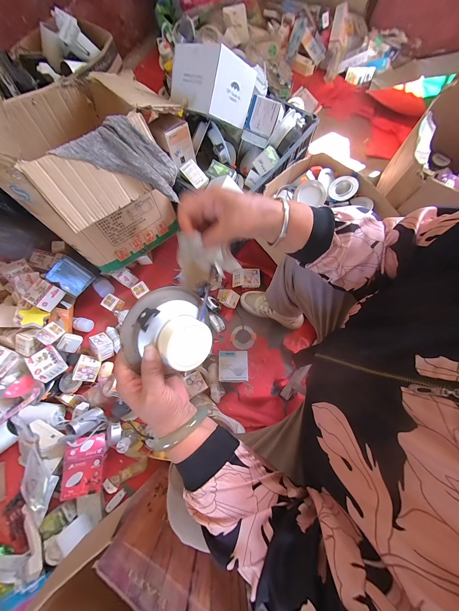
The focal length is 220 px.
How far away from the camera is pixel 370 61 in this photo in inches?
44.24

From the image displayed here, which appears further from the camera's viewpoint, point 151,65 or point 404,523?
point 151,65

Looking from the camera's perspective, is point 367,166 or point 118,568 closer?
point 118,568

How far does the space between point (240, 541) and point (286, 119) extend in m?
0.942

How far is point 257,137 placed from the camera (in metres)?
0.708

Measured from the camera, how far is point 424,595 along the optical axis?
0.417 ft

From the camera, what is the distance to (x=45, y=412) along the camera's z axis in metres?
0.713

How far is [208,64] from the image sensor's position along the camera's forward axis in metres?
0.552

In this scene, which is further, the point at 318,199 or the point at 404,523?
the point at 318,199

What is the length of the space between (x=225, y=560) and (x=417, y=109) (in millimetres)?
1694

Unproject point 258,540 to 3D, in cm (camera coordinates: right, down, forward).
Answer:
(3.1, 24.7, 22.9)

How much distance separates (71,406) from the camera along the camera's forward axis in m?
0.737

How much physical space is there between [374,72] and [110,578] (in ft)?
6.692

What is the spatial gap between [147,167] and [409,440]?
67.1cm

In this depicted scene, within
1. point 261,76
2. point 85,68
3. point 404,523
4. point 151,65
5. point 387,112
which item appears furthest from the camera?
point 151,65

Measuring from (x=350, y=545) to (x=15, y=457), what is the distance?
3.446 ft

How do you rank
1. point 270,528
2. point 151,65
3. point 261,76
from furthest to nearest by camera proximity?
point 151,65
point 261,76
point 270,528

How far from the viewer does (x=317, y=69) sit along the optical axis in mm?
1209

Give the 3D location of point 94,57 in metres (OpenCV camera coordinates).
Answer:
(-0.595, -1.090, 0.959)

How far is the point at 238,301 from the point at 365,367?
613 mm

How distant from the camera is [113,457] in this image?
710mm

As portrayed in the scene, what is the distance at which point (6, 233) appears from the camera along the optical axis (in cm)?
77.1

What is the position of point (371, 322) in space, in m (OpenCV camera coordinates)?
(0.170, 0.021, 0.262)
